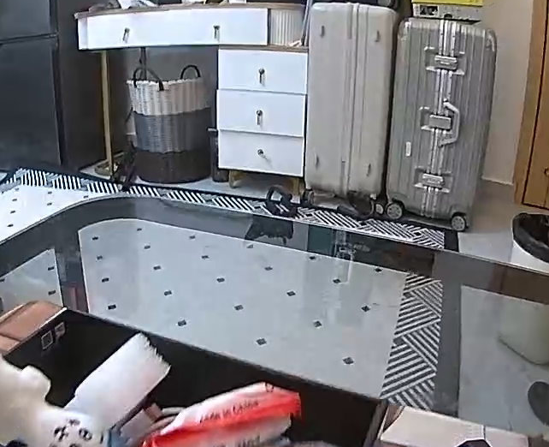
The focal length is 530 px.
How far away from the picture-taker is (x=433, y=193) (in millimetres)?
1813

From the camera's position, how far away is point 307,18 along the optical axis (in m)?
1.82

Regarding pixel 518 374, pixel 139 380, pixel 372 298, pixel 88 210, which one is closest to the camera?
pixel 139 380

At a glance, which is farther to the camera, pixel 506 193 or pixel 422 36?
pixel 506 193

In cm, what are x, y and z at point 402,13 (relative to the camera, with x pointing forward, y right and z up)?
(175.6, 46.5, 76.5)

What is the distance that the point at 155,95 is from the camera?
2.03 metres

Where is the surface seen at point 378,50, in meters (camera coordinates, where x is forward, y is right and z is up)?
(1.724, 0.361, 0.602)

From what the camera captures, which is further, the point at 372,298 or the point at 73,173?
the point at 73,173

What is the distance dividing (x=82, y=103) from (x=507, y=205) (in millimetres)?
1936

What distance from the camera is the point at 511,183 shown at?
7.240 ft

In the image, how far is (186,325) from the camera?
40.5 centimetres

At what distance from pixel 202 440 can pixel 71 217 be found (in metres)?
0.50

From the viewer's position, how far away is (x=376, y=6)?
1.69 m

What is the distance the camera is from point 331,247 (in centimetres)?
56.4

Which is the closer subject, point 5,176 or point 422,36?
point 422,36

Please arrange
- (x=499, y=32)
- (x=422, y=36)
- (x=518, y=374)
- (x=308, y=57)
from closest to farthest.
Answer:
(x=518, y=374), (x=422, y=36), (x=308, y=57), (x=499, y=32)

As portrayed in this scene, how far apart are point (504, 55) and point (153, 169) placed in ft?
5.16

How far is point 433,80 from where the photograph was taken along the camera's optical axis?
5.538 ft

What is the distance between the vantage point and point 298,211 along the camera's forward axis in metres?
1.91

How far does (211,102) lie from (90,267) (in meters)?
1.77

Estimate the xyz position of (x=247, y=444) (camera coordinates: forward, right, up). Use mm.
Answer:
(186, -9, -83)

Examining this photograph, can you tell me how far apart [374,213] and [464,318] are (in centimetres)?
146.4

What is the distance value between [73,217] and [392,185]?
1442mm
